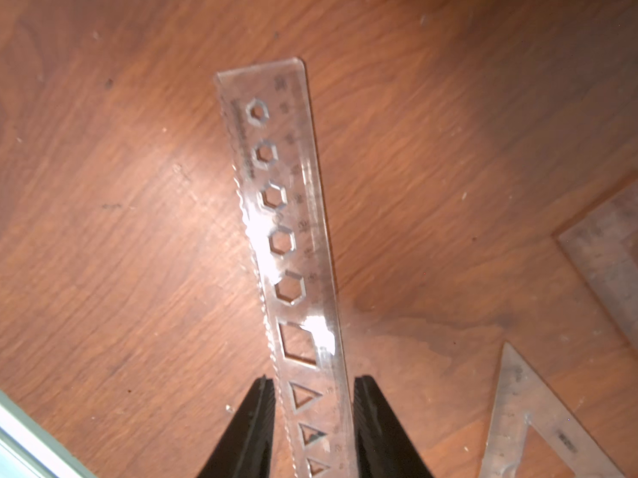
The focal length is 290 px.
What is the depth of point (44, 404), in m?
0.139
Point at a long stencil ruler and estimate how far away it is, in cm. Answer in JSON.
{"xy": [265, 101], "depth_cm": 10.1}
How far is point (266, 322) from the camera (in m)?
0.122
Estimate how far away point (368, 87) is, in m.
0.099
